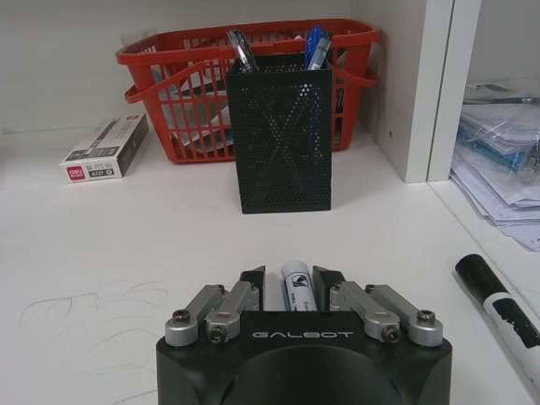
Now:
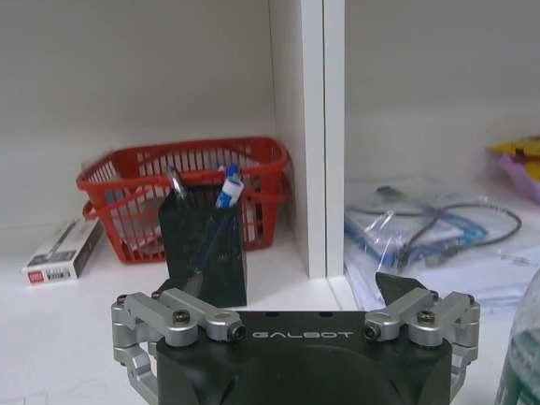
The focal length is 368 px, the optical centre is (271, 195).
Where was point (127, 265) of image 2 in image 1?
[178, 164]
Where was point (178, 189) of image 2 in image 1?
[245, 60]
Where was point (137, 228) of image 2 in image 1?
[190, 119]
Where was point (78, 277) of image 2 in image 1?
[123, 176]
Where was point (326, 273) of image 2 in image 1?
[427, 176]
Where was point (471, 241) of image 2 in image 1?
out of view
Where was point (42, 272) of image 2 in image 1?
[82, 168]
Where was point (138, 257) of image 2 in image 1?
[191, 156]
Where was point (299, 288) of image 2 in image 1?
[393, 193]
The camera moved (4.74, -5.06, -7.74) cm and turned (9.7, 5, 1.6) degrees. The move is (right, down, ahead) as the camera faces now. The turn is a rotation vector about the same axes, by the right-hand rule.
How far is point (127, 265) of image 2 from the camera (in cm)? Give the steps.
In image 1: (178, 164)
Lens distortion: small
With the camera's turn undone = (178, 164) rotated by (-9.7, -5, -1.6) degrees = (143, 230)
Disparity in y = 230 - 265 = -35 px
Pixels from centre = 230 - 195 = 35 px
Depth = (focal length * move down - pixels from centre * move ahead) / disparity = (368 * (-5.06) - 35 * (-7.74)) / (-35) = (-1862.08 - (-270.9)) / (-35) = -1591.18 / (-35) = 45.5 cm
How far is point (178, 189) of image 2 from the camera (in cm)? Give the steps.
In image 1: (245, 60)
Lens distortion: small
With the camera's turn undone = (245, 60) rotated by (-9.7, -5, -1.6) degrees = (212, 127)
Disparity in y = 127 - 189 = -62 px
Pixels from centre = 127 - 195 = -68 px
Depth = (focal length * move down - pixels from centre * move ahead) / disparity = (368 * (-5.06) - (-68) * (-7.74)) / (-62) = (-1862.08 - 526.32) / (-62) = -2388.4 / (-62) = 38.5 cm
